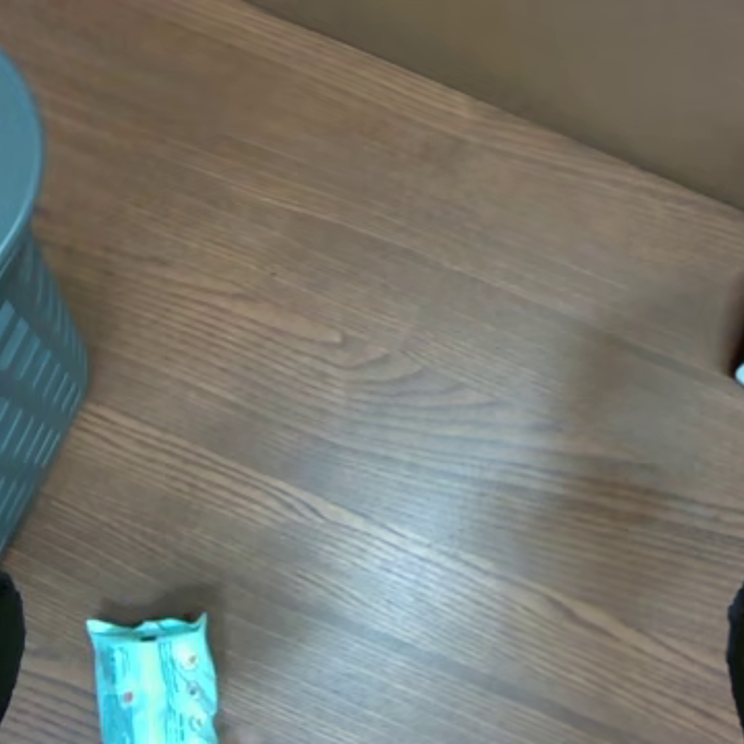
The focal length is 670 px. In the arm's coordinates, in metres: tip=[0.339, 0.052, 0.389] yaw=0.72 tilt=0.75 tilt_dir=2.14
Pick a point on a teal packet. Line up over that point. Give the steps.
Teal packet: pixel (153, 664)
Where the gripper would land: (284, 576)
Gap right in the picture ~ -0.078 m
Gap up in the picture ~ -0.053 m
Picture right, in the arm's axes = (cos(yaw), sin(yaw)) = (cos(0.72), sin(0.72)) = (0.752, 0.659)
Picture up, in the arm's axes = (-sin(yaw), cos(yaw)) = (-0.659, 0.752)
Move = gap right * picture right + gap up * picture up = -0.078 * (0.752, 0.659) + (-0.053) * (-0.659, 0.752) = (-0.024, -0.091) m
Target = tip + move = (0.339, 0.052) + (-0.024, -0.091) = (0.315, -0.039) m
Length of the move = sqrt((-0.024)**2 + (-0.091)**2) = 0.094 m
Already lined up (within 0.02 m)? 0.094 >= 0.02, so no
